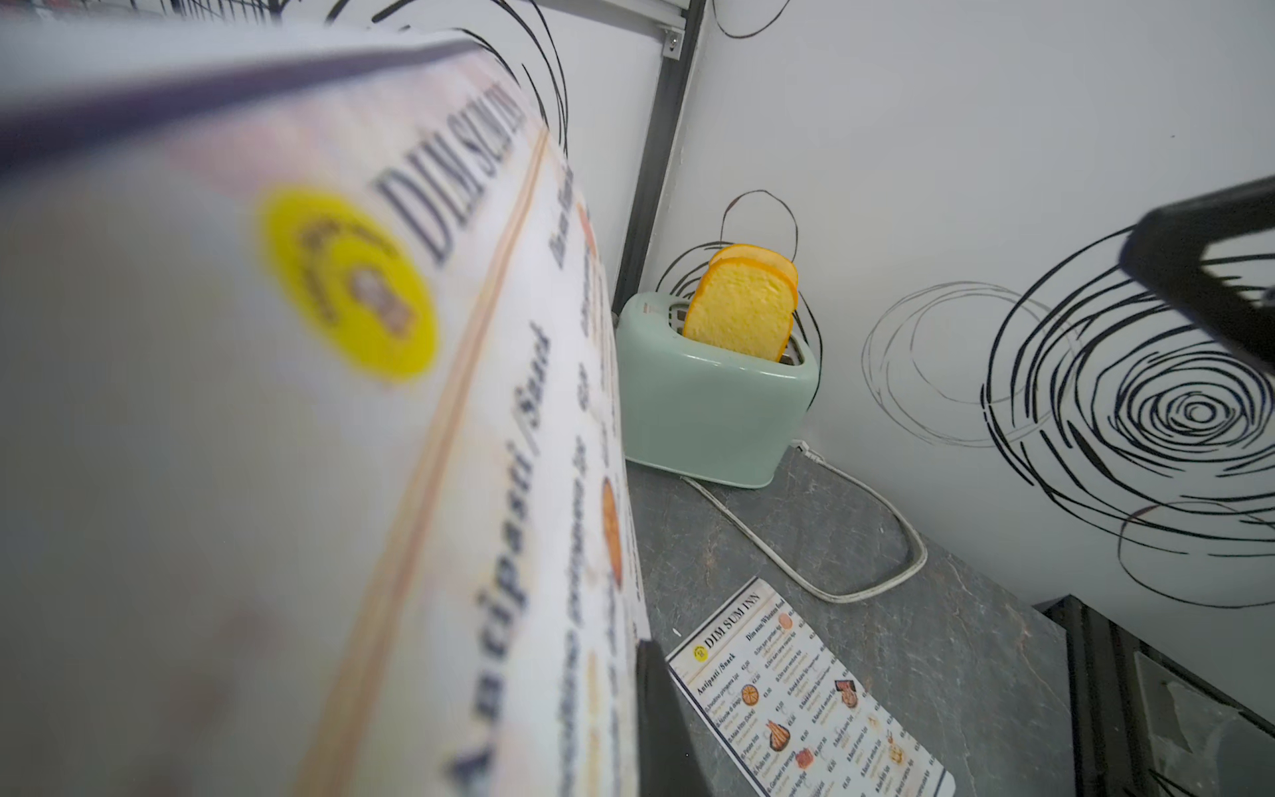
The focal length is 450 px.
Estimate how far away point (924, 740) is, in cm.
38.0
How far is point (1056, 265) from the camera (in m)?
0.456
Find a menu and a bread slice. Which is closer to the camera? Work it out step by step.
Menu: at (812, 740), depth: about 36.0 cm
Bread slice: at (746, 294), depth: about 44.6 cm
Compare the depths: 36.0 < 44.6
Answer: menu
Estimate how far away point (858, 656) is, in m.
0.423
